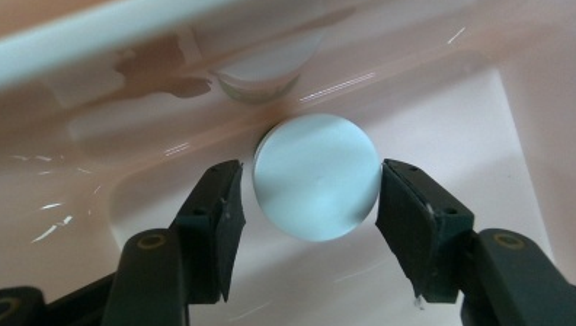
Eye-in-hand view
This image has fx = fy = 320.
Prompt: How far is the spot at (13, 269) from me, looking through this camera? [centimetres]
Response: 14.1 cm

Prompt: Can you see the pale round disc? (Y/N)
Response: Y

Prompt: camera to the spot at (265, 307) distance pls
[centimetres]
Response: 15.7 cm

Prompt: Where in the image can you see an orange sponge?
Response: I don't see an orange sponge.

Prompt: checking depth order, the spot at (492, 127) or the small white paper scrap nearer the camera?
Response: I can't answer that: there isn't a small white paper scrap in the photo.

